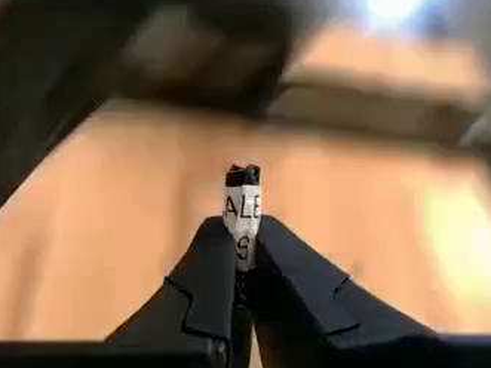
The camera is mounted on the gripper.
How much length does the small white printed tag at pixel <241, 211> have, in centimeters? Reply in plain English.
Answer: It measures roughly 2.0 cm.
